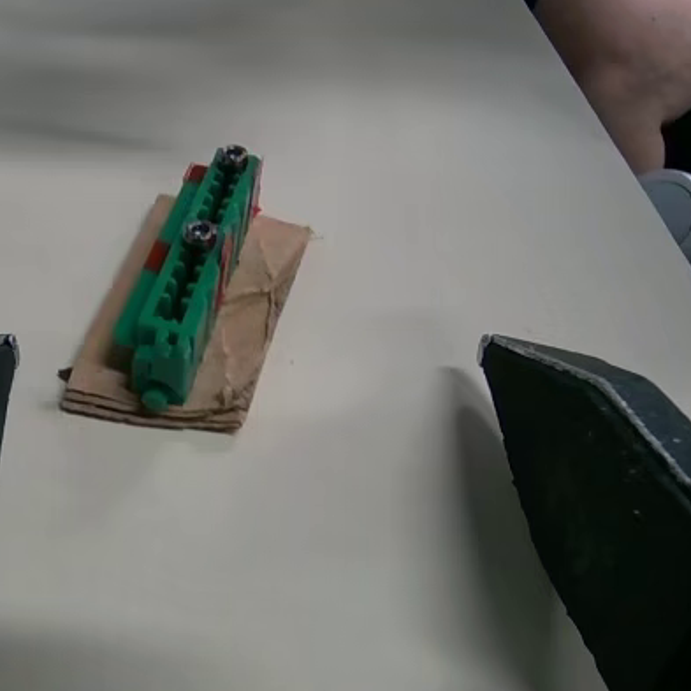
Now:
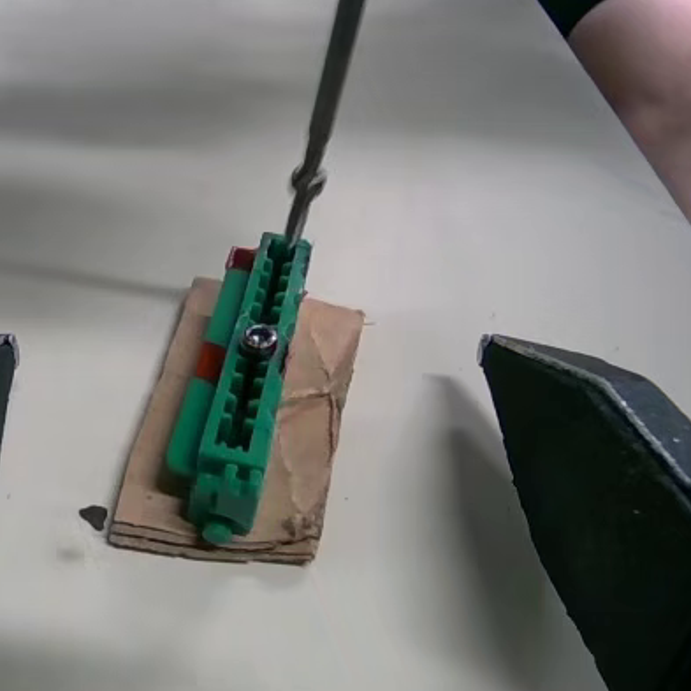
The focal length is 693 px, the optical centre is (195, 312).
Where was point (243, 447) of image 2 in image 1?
[177, 320]
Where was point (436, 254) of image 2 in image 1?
[375, 176]
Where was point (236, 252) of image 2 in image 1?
[193, 168]
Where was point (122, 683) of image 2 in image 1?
[70, 522]
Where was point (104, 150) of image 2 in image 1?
[70, 77]
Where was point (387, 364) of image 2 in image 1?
[322, 270]
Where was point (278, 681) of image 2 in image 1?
[207, 522]
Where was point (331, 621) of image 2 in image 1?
[256, 477]
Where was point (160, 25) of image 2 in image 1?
out of view
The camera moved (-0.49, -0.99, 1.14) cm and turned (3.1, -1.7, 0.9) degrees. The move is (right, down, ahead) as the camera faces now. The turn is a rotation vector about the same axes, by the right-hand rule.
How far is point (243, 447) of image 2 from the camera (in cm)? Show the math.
Same point in image 1: (177, 320)
Lens distortion: small
Corrected for the turn = (177, 320) rotated by (-3.1, 1.7, -0.9) degrees = (198, 358)
Parallax in y = 358 - 447 = -89 px
Pixels from centre = 358 - 312 = 46 px
Depth = (focal length * move down - pixels from centre * move ahead) / parallax = (693 * (-0.99) - 46 * 1.14) / (-89) = (-686.07 - 52.44) / (-89) = -738.51 / (-89) = 8.3 cm
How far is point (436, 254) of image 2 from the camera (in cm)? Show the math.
Same point in image 1: (375, 176)
Lens distortion: small
Corrected for the turn = (375, 176) rotated by (-3.1, 1.7, -0.9) degrees = (393, 211)
Parallax in x = 393 - 436 = -43 px
Pixels from centre = 393 - 195 = 198 px
Depth = (focal length * move right - pixels from centre * move ahead) / parallax = (693 * (-0.49) - 198 * 1.14) / (-43) = (-339.57 - 225.72) / (-43) = -565.29 / (-43) = 13.1 cm
